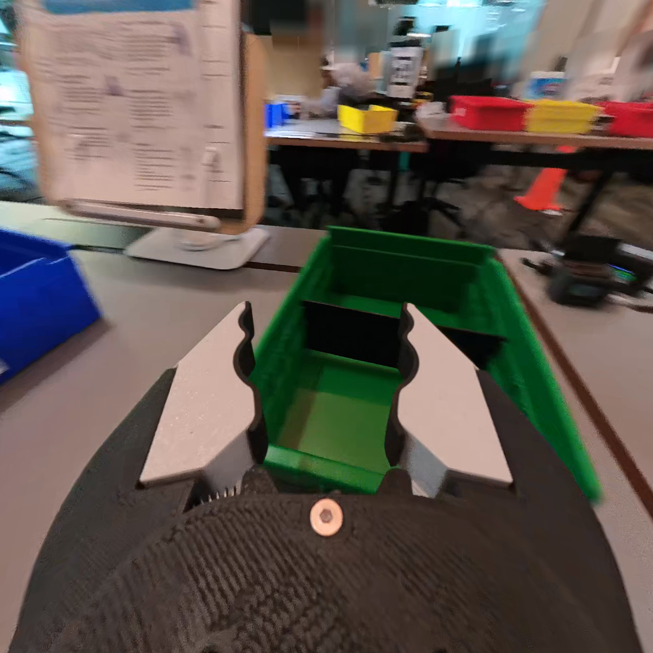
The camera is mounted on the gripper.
**What's the length of the vector from the spot at pixel (x=624, y=102) to the spot at pixel (x=405, y=107) (centimeters)? Round it.**
The distance is about 129 cm.

**Find the depth of the spot at pixel (x=433, y=437). Answer in centimeters. Round it.**
Estimated at 7 cm.

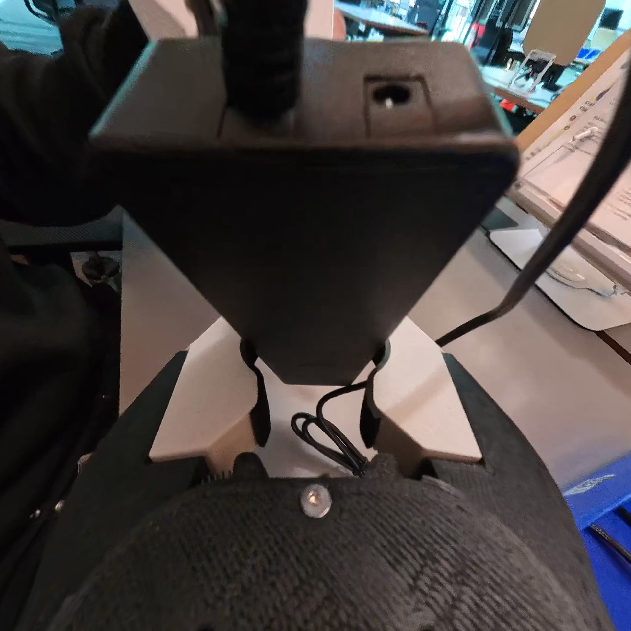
**What's the length of the vector from the spot at pixel (x=234, y=315) to the spot at pixel (x=580, y=353) (centimeters)? Round it.**
The distance is about 46 cm.

**Find the depth of the spot at pixel (x=405, y=299). Answer in centimeters. Round it.**
Estimated at 7 cm.

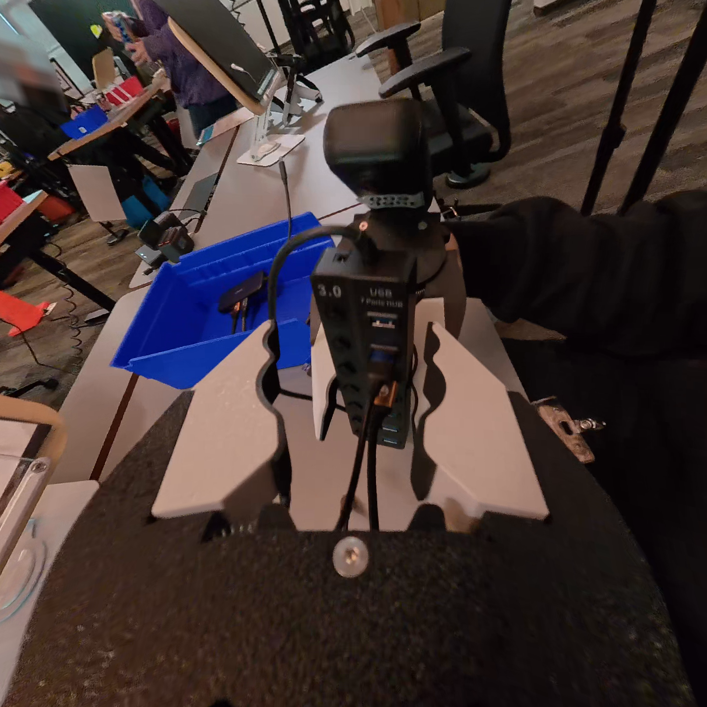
**What's the length of the vector from the spot at pixel (x=536, y=14) to the spot at pixel (x=73, y=162) (centimeters)? Round it.**
The distance is about 440 cm.

**Find the depth of the spot at pixel (x=116, y=422). Answer in centimeters. Round it.**
Estimated at 49 cm.

